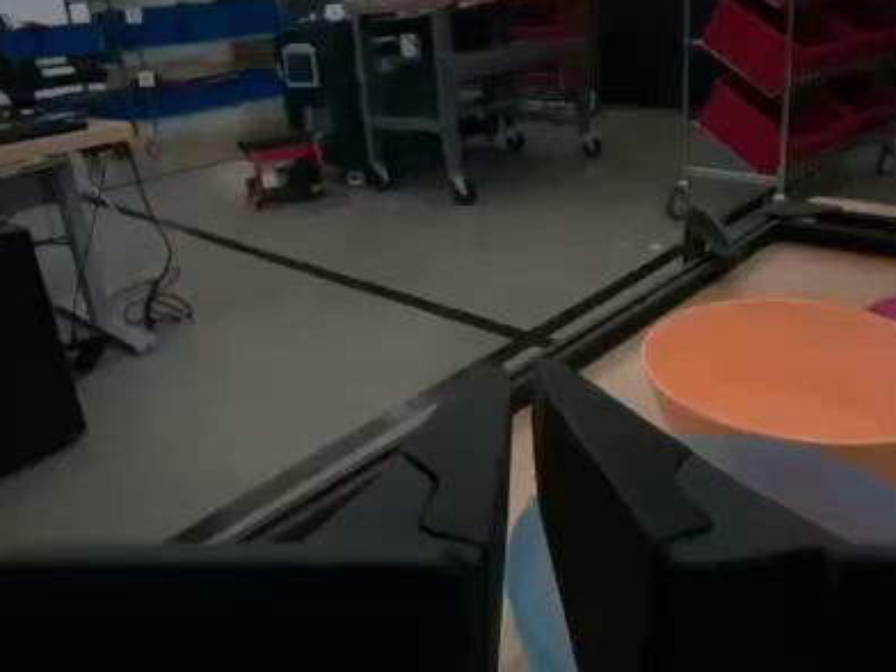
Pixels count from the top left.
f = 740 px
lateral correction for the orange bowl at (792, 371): Right
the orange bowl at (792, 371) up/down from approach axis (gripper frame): 17.3 centimetres down
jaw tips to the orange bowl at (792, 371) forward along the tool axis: 33.7 centimetres
